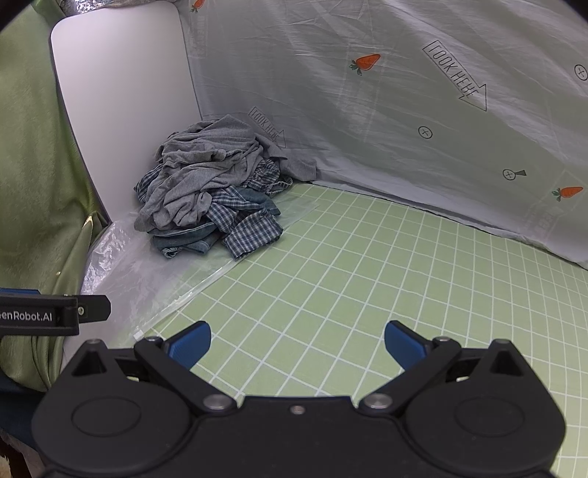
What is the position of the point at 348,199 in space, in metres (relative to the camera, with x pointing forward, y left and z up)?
(0.584, -0.104, 0.123)

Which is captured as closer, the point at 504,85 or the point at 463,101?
the point at 504,85

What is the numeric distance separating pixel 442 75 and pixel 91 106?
0.695 metres

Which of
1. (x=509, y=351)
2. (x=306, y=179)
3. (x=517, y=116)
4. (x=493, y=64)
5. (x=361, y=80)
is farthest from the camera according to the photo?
(x=306, y=179)

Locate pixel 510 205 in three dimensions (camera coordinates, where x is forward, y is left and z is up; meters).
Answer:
(0.437, -0.431, 0.103)

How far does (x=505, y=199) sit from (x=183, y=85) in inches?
32.35

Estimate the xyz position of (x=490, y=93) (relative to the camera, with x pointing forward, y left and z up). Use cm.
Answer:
(31.9, -31.9, 27.3)

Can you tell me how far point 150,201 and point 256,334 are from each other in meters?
0.313

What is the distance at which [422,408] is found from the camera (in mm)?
51

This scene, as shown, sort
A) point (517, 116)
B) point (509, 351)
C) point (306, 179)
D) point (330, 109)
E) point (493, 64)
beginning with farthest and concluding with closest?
point (306, 179) > point (330, 109) > point (517, 116) > point (493, 64) > point (509, 351)

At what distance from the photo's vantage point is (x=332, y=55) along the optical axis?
442 mm

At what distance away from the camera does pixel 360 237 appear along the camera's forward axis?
0.482 meters

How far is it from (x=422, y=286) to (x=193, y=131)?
56.9cm

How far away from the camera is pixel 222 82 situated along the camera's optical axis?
23.84 inches

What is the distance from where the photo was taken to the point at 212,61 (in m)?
0.571

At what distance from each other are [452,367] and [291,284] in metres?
0.337

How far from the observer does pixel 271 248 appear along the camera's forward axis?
18.60 inches

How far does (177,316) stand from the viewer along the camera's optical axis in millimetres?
369

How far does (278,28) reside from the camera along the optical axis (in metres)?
0.442

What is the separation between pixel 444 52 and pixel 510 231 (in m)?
0.376

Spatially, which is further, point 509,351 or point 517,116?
point 517,116

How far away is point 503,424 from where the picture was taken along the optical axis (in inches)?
1.52

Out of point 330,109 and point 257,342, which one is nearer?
point 257,342
